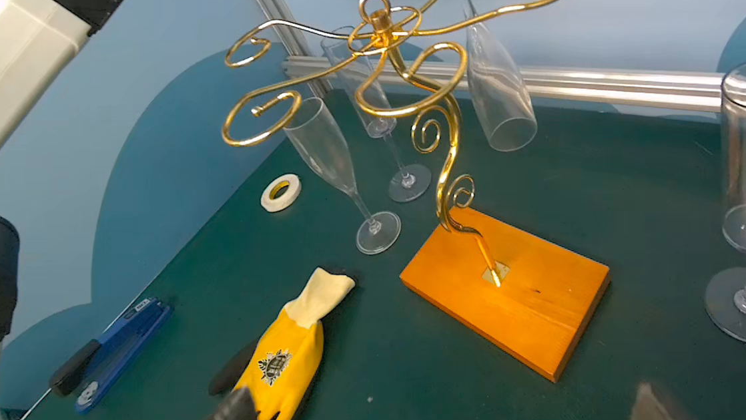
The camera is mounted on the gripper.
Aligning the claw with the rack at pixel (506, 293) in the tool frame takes 3.0 inches to the right and 9.9 inches down.
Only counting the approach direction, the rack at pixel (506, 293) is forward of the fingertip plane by 12.3 inches.
